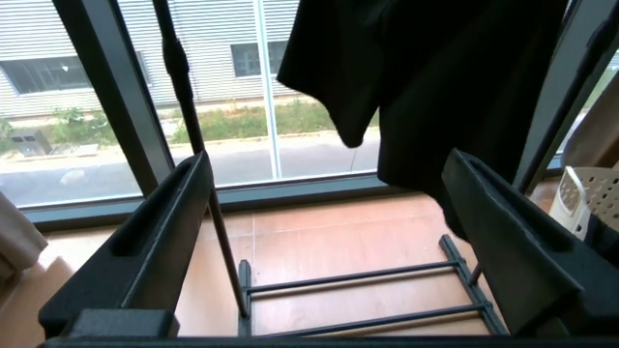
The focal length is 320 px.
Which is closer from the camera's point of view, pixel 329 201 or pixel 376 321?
pixel 376 321

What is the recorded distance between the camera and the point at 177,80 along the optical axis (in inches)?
19.98

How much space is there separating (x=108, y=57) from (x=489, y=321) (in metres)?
1.564

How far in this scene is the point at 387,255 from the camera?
54.31 inches

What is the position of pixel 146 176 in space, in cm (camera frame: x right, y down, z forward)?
(-64.5, -0.1, 126.5)

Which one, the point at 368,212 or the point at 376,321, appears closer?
the point at 376,321

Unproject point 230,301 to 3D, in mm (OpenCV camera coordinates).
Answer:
(-297, 492, 1236)

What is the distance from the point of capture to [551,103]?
1277mm

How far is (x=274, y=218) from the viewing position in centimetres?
154.4

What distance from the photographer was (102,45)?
912 millimetres

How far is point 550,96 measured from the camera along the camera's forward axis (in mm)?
1273

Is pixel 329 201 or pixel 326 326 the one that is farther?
pixel 329 201

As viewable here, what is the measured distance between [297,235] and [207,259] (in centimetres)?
41.4

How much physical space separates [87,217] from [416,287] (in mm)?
1514

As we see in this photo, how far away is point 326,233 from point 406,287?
0.417 m

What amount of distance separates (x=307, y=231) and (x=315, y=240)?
0.064 metres

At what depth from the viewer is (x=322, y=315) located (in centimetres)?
119.3

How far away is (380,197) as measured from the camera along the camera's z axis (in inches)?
64.66

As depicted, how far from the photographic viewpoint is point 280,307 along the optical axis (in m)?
1.219

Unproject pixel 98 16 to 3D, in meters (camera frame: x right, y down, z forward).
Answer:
(-0.594, -0.458, 0.886)

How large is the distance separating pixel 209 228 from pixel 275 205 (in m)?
0.331
